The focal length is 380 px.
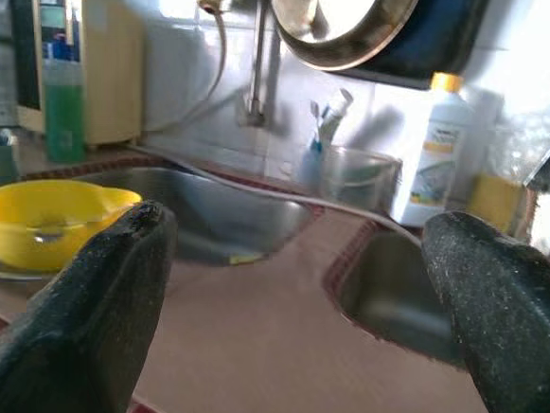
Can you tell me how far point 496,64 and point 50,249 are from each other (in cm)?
63.9

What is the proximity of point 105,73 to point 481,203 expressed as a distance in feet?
2.33

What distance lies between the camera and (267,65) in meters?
0.73

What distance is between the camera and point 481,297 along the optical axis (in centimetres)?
7.7

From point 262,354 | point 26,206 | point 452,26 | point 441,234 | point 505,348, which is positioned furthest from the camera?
point 452,26

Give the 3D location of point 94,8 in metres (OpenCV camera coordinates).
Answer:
(-0.327, -0.359, 0.676)

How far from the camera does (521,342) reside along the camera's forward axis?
0.217 feet

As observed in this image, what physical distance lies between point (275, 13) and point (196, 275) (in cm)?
48.9

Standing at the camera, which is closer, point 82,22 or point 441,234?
point 441,234

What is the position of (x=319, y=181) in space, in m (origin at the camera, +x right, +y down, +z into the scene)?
(0.078, -0.045, 0.674)

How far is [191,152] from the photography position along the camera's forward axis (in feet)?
2.77

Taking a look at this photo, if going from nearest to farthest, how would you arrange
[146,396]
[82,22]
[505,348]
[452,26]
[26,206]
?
1. [505,348]
2. [146,396]
3. [26,206]
4. [452,26]
5. [82,22]

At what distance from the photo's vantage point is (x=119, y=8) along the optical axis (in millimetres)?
726

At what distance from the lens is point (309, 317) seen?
32.7cm

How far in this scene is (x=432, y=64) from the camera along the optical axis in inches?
22.72

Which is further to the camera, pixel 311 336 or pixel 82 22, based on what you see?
pixel 82 22

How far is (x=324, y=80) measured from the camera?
0.69 metres

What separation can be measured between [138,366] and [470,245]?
0.242ft

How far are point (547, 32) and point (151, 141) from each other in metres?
0.76

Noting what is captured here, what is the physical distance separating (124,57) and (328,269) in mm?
627

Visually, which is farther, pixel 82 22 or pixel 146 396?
pixel 82 22

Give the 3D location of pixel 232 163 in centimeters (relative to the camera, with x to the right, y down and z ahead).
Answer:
(-9.1, -9.2, 80.9)

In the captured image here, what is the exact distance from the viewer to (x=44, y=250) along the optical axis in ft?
0.95
